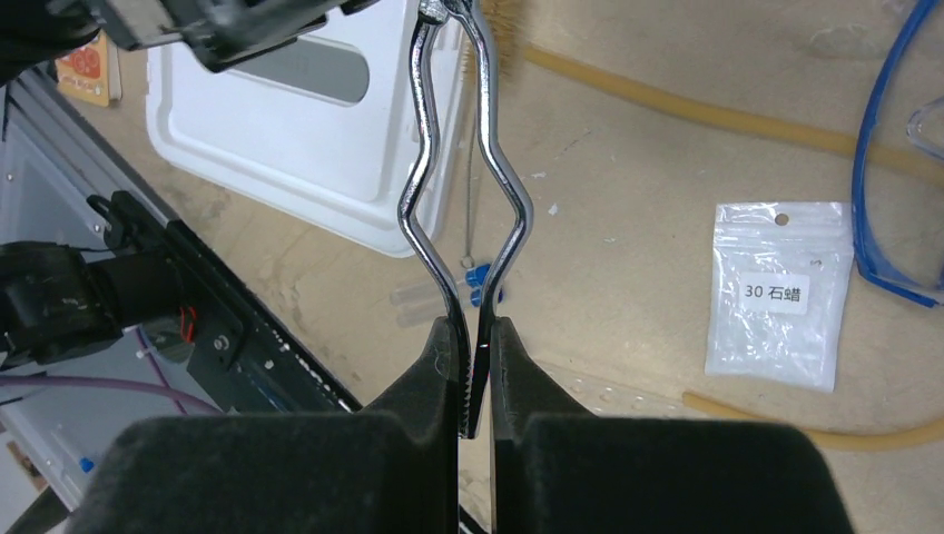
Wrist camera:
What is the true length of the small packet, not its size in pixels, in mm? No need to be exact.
Roughly 92 millimetres
